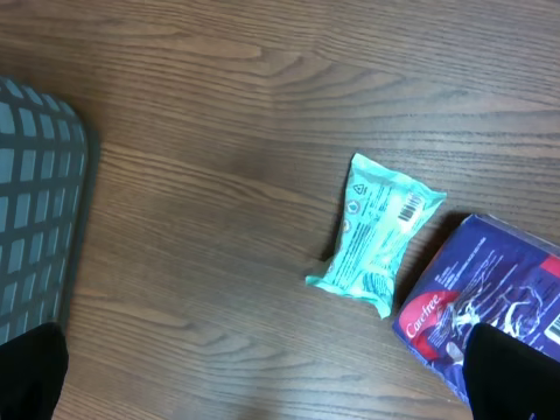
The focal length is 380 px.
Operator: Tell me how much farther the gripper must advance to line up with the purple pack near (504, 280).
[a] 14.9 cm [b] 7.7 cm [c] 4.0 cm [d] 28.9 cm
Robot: [a]
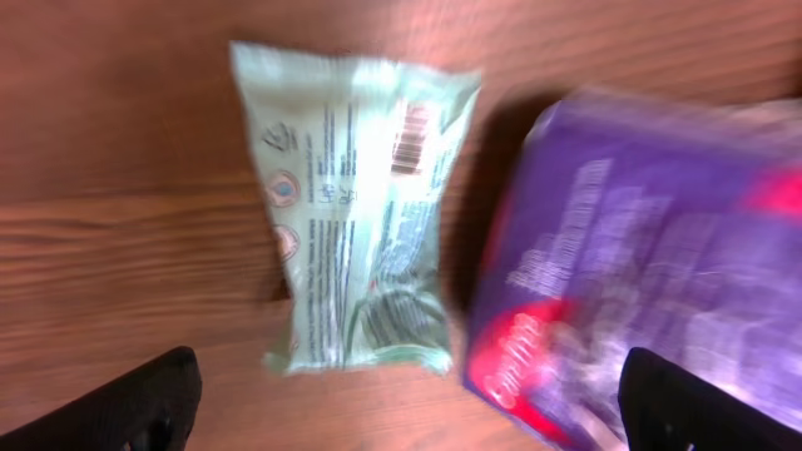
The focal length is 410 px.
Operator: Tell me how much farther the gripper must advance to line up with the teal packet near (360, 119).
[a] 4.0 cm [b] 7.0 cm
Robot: [b]
